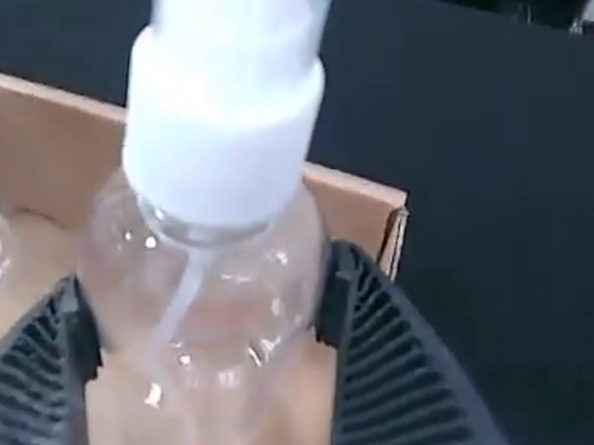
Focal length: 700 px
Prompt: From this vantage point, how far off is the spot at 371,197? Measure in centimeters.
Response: 17.1 centimeters

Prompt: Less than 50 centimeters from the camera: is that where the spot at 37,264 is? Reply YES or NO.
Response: YES

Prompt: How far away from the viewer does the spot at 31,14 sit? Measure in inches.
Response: 12.0 inches

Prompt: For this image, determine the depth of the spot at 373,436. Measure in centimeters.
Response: 9.3 centimeters

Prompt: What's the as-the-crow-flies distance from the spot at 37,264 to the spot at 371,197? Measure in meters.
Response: 0.108 meters

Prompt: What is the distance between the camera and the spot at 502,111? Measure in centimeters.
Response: 29.8 centimeters

